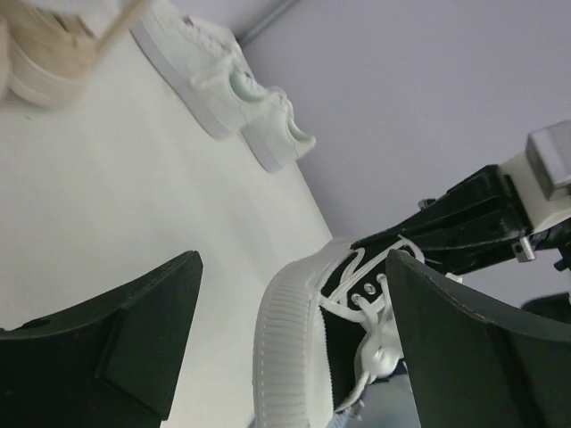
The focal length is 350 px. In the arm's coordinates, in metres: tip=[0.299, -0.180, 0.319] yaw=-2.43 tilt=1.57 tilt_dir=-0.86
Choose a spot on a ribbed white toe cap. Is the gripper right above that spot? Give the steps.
Ribbed white toe cap: at (294, 349)
Spot straight below the gripper: (25, 380)
Offset right in the picture ≈ 0.047 m
Offset up in the picture ≈ -0.017 m (as if seen from straight overhead; perspective puts the point's pixel above the landing spot)
Picture right, in the arm's axes = (cos(yaw), sin(yaw)) = (cos(-2.43), sin(-2.43)) = (-0.757, -0.653)
Picture up, in the arm's axes = (-sin(yaw), cos(yaw)) = (0.653, -0.757)
Move = offset right * picture right + offset up * picture up = 0.047 * (-0.757, -0.653) + (-0.017) * (0.653, -0.757) = (-0.047, -0.018) m
Goal = tip + move = (0.299, -0.180) + (-0.047, -0.018) = (0.252, -0.198) m
Distance to move = sqrt((-0.047)^2 + (-0.018)^2) = 0.050 m
Lined up (within 0.02 m)? 0.050 >= 0.02, so no
